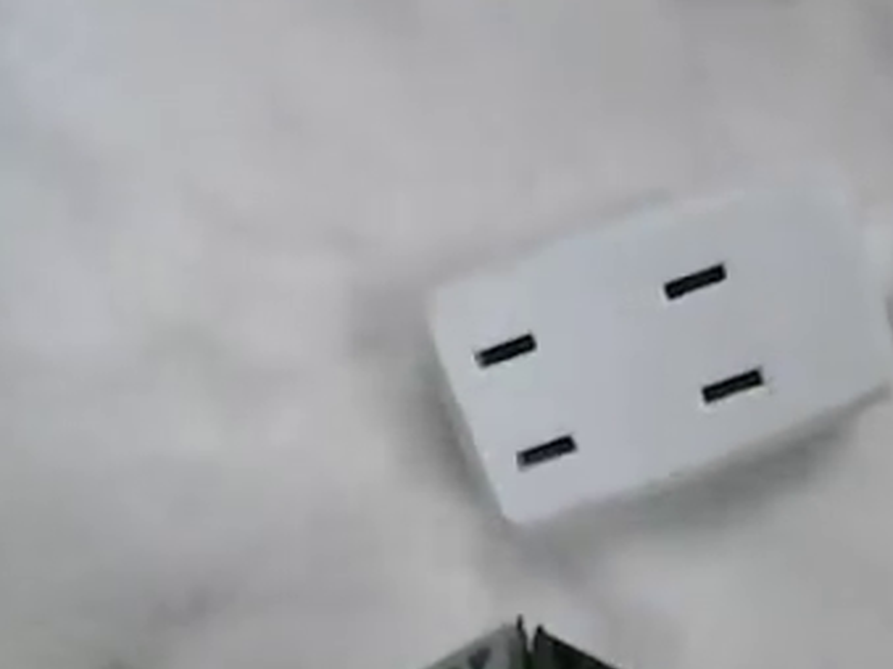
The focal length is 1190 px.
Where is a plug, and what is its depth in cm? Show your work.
Pixel: (673, 341)
Endpoints: (456, 415), (881, 273)
Span in the image = √((881 − 456)² + (415 − 273)²) = 448 px
Actual span ≈ 5.5 cm
Depth = focal length × actual span / span in the image = 1190 × 5.5 / 448 = 14.6 cm
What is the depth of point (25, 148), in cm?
14.4
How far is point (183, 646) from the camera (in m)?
0.165
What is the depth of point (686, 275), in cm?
14.4
